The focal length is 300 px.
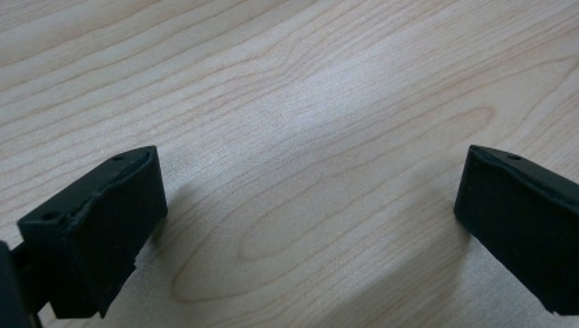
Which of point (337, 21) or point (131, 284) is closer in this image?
point (131, 284)

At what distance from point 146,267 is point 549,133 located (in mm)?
148

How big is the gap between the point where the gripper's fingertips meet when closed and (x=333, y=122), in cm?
1.6

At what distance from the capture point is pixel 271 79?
0.116 metres

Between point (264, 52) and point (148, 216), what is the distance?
78 mm

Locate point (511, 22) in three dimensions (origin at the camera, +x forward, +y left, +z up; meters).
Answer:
(0.129, -0.098, 0.062)

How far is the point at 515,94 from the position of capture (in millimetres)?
115

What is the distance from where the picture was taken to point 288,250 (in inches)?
3.63

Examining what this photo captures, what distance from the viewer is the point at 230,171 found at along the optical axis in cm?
10.2

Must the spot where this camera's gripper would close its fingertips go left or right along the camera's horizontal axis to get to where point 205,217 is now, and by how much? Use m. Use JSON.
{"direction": "left", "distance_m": 0.032}

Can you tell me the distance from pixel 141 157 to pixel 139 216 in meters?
0.015

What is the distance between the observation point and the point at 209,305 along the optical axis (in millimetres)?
86

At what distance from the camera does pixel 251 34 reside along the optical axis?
12.4cm

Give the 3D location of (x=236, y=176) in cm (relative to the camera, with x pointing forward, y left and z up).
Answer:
(10.1, 1.8, -0.4)

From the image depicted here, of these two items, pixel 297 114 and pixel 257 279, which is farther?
pixel 297 114

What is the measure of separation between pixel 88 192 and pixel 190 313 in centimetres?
4.6

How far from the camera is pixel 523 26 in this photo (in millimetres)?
129

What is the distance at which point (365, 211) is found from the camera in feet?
0.318

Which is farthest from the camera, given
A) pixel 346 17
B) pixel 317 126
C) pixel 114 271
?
pixel 346 17

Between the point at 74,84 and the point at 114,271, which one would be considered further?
the point at 74,84

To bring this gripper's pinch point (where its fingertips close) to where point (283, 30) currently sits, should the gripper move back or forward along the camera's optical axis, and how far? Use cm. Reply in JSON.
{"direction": "forward", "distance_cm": 1.8}

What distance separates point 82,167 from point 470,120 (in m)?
0.141

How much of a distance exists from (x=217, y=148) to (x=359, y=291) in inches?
2.59

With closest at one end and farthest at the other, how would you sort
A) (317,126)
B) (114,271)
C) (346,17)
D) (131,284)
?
(114,271) → (131,284) → (317,126) → (346,17)

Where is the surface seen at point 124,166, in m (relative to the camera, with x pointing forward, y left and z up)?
(0.072, 0.040, 0.000)

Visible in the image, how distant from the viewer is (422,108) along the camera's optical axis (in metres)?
0.112

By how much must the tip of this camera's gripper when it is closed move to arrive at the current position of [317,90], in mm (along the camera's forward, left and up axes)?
(7, -6, 24)
